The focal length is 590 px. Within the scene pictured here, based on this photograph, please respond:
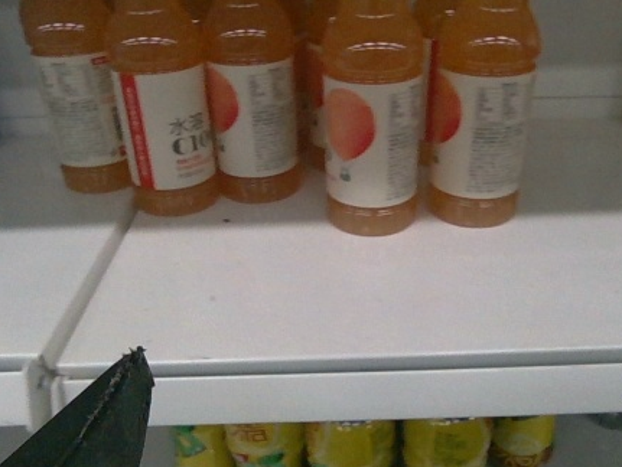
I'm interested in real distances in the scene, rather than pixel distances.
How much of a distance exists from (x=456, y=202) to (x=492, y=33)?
11.1 cm

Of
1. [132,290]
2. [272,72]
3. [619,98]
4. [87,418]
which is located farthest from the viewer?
[619,98]

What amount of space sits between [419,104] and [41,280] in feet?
0.838

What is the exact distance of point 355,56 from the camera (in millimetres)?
341

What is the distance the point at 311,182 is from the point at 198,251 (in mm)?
121

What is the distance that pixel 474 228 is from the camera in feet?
1.311

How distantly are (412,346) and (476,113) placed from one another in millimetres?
156

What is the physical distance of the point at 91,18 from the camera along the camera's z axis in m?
0.410

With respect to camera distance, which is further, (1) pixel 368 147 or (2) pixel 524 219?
(2) pixel 524 219

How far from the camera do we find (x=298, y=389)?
297mm

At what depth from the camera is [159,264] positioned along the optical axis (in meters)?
0.377

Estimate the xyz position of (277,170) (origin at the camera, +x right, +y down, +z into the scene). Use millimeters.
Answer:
(-25, -46, 431)

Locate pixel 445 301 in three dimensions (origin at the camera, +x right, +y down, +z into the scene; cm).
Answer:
(7.7, 4.0, 33.3)

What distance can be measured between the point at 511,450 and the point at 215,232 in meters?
0.353

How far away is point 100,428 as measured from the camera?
7.9 cm

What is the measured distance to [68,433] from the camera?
0.253 ft

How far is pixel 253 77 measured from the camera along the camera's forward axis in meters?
0.393

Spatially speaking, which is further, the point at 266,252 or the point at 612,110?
the point at 612,110

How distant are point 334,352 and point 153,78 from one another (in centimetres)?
21.3

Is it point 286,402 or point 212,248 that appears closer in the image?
point 286,402

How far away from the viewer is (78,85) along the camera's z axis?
1.369ft

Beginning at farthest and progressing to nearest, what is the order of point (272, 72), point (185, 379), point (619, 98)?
point (619, 98) → point (272, 72) → point (185, 379)

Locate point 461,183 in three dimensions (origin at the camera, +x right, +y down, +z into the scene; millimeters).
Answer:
(100, -33, 387)
